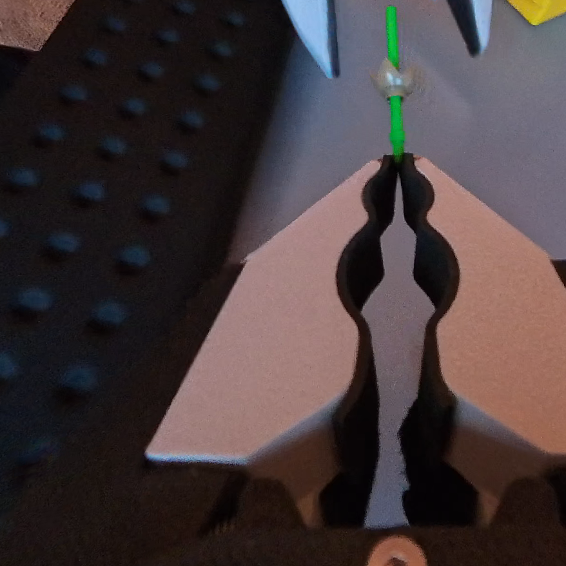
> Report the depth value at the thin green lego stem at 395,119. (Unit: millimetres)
143 mm
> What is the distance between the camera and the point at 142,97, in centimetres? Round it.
23 cm
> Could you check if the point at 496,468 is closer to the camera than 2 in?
No
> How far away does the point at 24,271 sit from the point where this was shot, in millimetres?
200 mm
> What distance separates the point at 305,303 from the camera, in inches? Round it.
4 in
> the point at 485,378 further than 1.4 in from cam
Yes
